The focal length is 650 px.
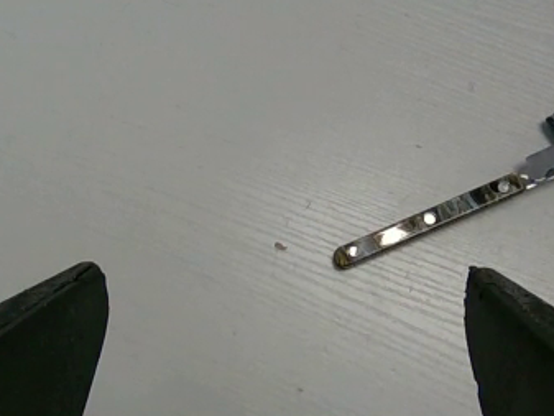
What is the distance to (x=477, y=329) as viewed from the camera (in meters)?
0.136

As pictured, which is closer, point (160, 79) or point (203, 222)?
point (203, 222)

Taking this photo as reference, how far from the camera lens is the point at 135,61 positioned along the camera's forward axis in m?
0.403

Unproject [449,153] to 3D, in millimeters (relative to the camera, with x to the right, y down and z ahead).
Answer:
(103, -32, 380)

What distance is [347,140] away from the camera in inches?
15.13

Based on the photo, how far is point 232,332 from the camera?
357mm

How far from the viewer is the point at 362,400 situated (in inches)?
13.58

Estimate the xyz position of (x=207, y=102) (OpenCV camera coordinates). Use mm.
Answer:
(-42, -64, 394)

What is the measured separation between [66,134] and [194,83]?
8.2 centimetres

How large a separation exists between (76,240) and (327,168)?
0.151m

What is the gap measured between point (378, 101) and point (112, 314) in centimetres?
19.9

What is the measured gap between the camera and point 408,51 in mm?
399

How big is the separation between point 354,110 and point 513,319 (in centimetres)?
28.8

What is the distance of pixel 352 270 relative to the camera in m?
0.364

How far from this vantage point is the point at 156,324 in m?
0.360

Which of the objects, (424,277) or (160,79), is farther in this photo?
(160,79)

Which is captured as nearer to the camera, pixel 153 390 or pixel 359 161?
pixel 153 390

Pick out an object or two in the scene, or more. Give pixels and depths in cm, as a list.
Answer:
- silver handle (434,219): 36.4 cm
